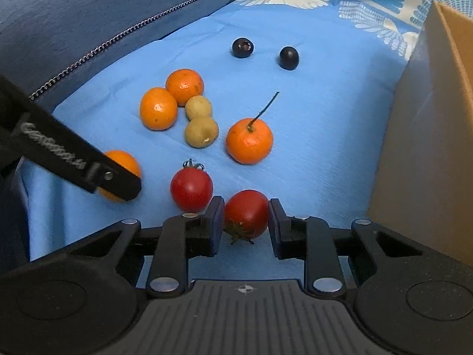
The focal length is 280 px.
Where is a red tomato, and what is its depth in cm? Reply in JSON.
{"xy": [246, 211], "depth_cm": 13.5}
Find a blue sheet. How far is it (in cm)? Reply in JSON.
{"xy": [328, 115], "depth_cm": 28.6}
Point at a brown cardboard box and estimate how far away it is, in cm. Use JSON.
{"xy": [460, 184], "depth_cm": 8.8}
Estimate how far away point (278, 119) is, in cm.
27.5
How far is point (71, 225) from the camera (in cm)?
17.6
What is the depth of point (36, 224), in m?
0.151
